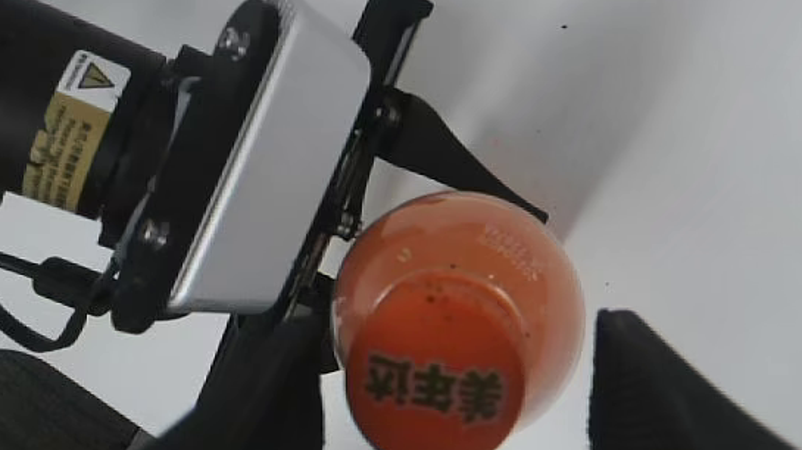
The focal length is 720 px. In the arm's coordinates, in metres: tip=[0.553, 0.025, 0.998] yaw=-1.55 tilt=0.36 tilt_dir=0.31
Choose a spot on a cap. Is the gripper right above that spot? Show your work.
Cap: pixel (440, 387)
Where the gripper would land: (458, 370)
Error right in the image ≈ -0.002 m
Error up in the image ≈ -0.001 m
Image right, in the arm's axes = (cos(yaw), sin(yaw)) = (cos(-1.55), sin(-1.55)) = (0.021, -1.000)
Image up, in the arm's axes = (-sin(yaw), cos(yaw)) = (1.000, 0.021)
Move = error right · image right + error up · image up = -0.002 · (0.021, -1.000) + (-0.001) · (1.000, 0.021) = (-0.001, 0.002) m
Target = tip + move = (0.553, 0.025) + (-0.001, 0.002) = (0.552, 0.027) m
Distance to move = √((-0.001)² + 0.002²) = 0.002 m
Lined up (within 0.02 m)? 0.002 < 0.02, so yes
